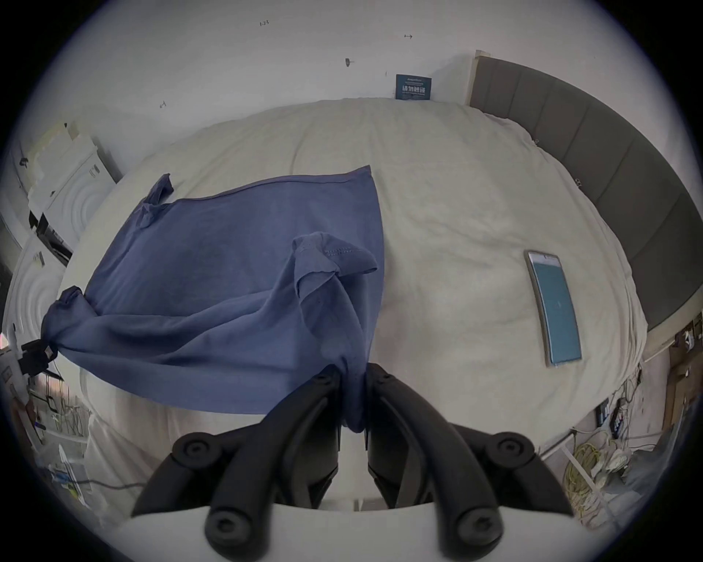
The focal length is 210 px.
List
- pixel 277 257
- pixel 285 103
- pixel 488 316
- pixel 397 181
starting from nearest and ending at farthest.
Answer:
1. pixel 488 316
2. pixel 277 257
3. pixel 397 181
4. pixel 285 103

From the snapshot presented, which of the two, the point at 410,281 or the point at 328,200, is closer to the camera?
the point at 410,281

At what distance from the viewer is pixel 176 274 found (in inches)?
9.11

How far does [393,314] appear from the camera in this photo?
0.196m

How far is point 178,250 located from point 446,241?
388 mm

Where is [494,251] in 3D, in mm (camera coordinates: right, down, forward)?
(187, -39, 229)

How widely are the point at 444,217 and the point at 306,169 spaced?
0.239 metres

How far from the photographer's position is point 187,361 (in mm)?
170

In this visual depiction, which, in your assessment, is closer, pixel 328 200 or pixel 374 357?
pixel 374 357

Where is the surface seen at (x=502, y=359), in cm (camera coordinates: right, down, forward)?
(15.7, 8.2, 16.9)

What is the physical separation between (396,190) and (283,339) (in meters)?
0.251

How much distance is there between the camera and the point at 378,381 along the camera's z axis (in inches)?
3.35

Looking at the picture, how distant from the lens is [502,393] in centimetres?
15.3

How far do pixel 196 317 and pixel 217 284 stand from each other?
1.92 inches

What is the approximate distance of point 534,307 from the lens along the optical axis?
19.2 centimetres

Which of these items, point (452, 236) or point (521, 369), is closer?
point (521, 369)

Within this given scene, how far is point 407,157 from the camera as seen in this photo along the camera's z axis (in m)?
0.332

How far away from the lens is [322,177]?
0.992 feet

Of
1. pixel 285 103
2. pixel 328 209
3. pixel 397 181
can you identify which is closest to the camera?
pixel 328 209

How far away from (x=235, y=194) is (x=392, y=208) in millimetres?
260

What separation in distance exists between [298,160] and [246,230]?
18.2cm

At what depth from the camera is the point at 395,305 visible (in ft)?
0.657

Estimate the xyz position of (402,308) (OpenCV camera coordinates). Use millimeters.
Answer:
(50, 27, 199)
